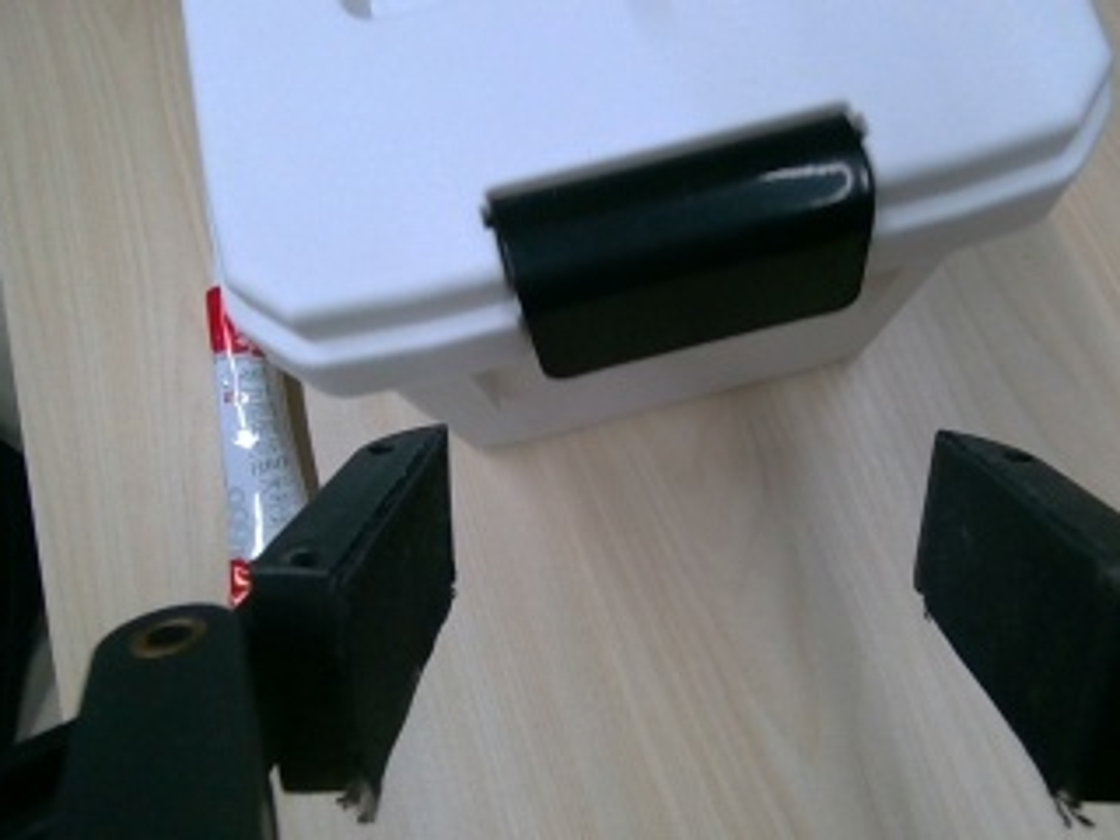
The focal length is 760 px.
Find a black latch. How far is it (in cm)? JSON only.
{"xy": [691, 246], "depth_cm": 13.7}
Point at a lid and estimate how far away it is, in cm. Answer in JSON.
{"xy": [386, 106], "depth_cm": 14.4}
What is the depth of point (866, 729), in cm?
24.8
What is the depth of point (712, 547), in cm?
26.5
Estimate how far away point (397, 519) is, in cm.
8.0
